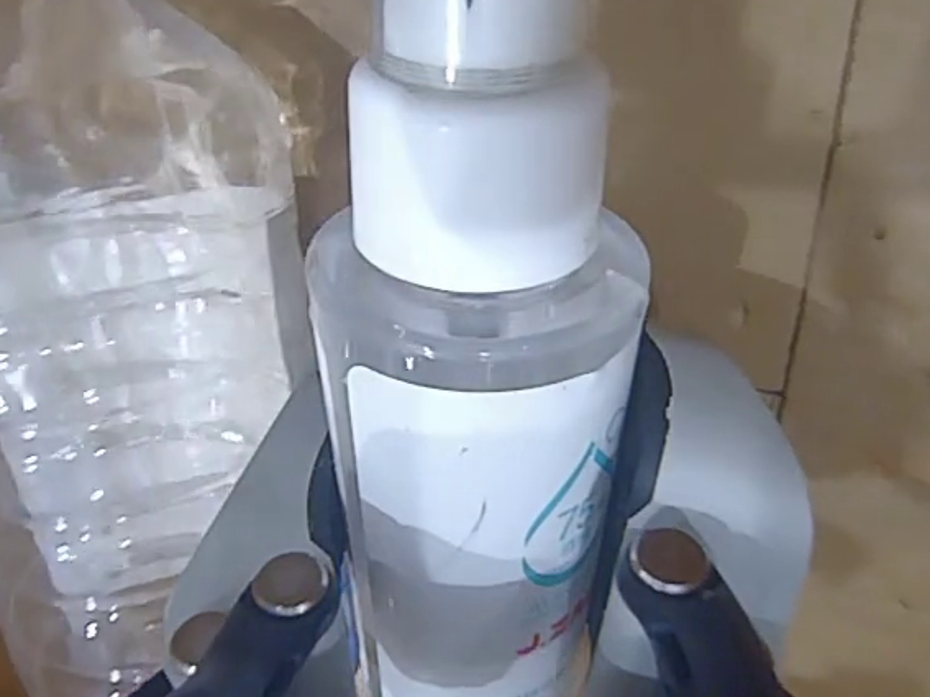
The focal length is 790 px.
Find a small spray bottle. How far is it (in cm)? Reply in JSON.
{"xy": [476, 281], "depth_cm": 8.1}
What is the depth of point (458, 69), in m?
0.074
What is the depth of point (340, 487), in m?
0.106
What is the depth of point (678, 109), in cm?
11.7
